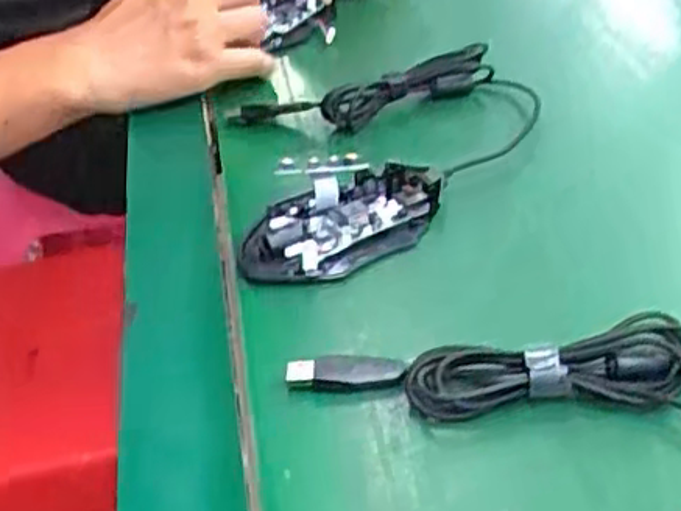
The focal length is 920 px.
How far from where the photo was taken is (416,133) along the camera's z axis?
581mm

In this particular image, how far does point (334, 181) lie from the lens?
512 millimetres

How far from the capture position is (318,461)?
383 mm

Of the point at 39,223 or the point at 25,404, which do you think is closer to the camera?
the point at 25,404

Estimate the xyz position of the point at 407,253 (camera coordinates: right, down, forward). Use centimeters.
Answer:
(3.6, -0.1, 48.9)

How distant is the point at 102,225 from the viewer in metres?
1.162

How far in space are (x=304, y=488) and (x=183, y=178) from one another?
0.231m

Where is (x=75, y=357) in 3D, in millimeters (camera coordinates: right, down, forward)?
(-295, 114, 1012)

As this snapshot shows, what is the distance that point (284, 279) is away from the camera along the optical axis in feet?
1.551

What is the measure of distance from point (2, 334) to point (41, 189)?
0.195 m

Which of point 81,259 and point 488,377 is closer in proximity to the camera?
point 488,377

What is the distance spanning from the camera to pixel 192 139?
1.864 feet

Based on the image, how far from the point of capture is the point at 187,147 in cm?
56.6

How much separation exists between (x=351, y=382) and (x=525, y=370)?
7.6cm

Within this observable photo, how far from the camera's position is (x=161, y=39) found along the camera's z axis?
0.643m

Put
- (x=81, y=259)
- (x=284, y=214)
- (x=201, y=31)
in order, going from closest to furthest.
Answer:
(x=284, y=214)
(x=201, y=31)
(x=81, y=259)

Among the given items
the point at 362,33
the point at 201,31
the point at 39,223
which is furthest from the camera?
the point at 39,223

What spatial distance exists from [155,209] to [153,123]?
0.112 meters

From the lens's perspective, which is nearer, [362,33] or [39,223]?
[362,33]

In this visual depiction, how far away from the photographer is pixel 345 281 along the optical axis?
1.562 ft

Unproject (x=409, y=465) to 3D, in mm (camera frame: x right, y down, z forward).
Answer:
(28, 87, 380)

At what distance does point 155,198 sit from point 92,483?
33.9cm

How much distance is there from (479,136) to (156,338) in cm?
25.0
